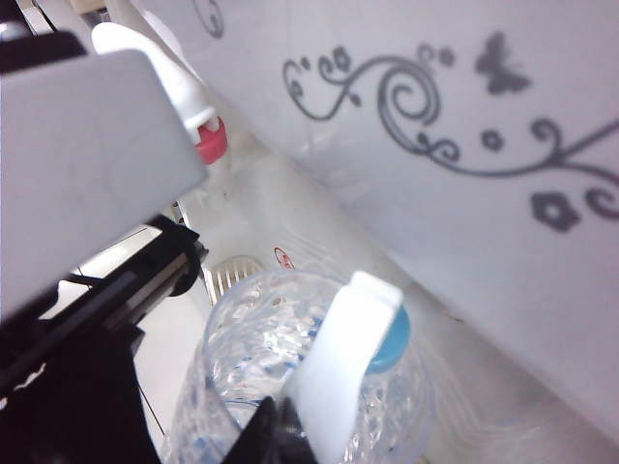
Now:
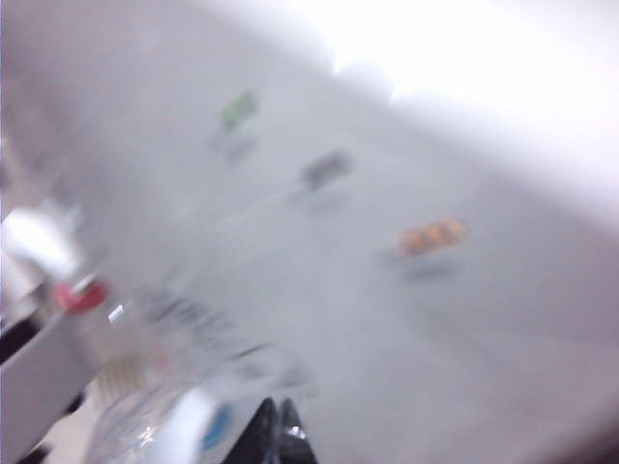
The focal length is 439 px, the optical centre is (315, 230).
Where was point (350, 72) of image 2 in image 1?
out of view
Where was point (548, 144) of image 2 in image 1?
out of view
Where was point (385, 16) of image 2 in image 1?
out of view
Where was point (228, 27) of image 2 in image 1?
out of view
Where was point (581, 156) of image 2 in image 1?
out of view
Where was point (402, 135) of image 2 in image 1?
out of view
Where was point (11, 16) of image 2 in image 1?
out of view
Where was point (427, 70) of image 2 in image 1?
out of view
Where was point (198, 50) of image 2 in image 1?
out of view
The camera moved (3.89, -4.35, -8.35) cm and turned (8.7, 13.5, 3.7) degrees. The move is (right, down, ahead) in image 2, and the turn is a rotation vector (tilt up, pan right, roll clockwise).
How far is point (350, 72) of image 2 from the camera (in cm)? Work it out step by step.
Same point in image 1: out of view, so can't triangulate
Depth by eye ≈ 7.2 cm
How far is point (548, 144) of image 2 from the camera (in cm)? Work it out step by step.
Same point in image 1: out of view, so can't triangulate
Depth by eye ≈ 6.2 cm
